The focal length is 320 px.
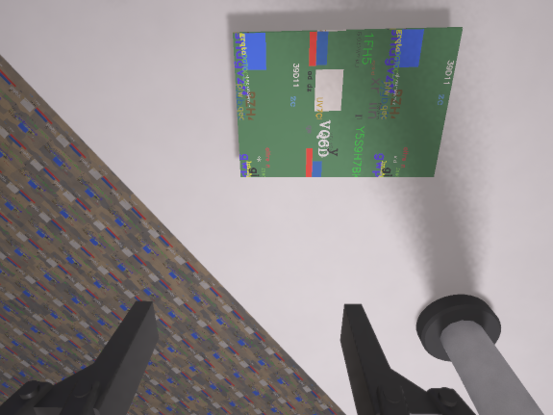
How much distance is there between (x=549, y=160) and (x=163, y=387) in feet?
6.322

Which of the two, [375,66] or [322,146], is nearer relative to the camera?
[375,66]

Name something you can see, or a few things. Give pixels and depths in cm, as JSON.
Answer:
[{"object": "book", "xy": [342, 101], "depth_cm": 27.8}]

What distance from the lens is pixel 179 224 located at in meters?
0.360

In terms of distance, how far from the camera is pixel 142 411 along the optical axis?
1.813 m

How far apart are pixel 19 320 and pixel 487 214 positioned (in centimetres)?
197.6

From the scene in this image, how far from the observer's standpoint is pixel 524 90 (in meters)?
0.292

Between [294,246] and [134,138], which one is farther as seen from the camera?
[294,246]

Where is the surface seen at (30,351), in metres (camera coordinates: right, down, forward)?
(-1.258, 0.735, 1.645)

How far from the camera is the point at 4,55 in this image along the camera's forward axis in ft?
0.952

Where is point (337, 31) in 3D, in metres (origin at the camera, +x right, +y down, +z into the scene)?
(0.048, -0.141, 0.256)

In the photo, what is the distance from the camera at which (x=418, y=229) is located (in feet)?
1.162

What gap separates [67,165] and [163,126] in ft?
3.716

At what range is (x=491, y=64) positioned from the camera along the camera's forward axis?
28.4cm

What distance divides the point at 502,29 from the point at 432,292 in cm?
27.5

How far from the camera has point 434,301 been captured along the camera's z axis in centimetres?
39.3

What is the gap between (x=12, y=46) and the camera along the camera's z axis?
28.7 cm
